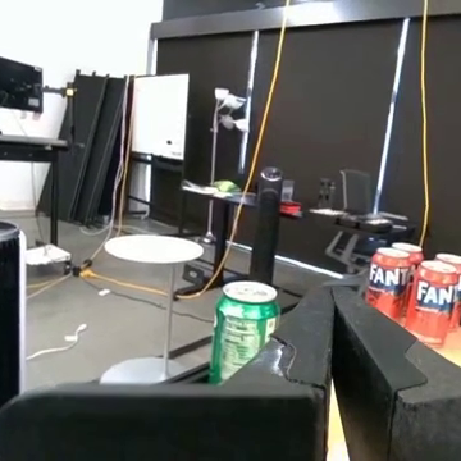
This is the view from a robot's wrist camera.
Q: Could you work out how far sideways the hand has to go to line up with the green can @ [247, 311]?
A: Left by 4.6 cm
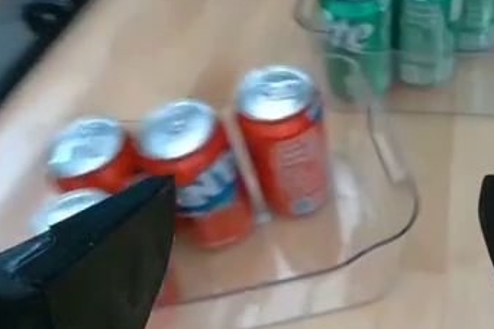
Q: Could you work out how far sideways the hand has to go to line up with the red can @ [278, 106]?
A: Left by 0.6 cm
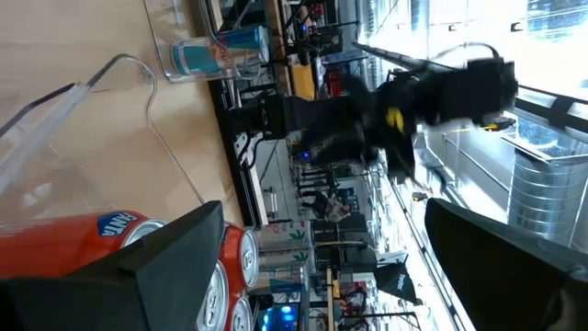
Q: Could you work out how far sideways the hand has to go to line up with the red can @ [113, 230]?
A: Left by 8.5 cm
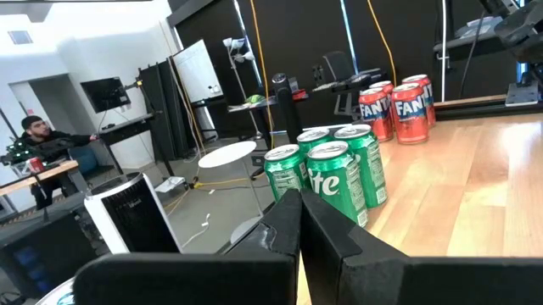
Q: Could you work out how far sideways the hand has to go to line up with the green soda can @ [316, 136]?
A: Right by 5.3 cm
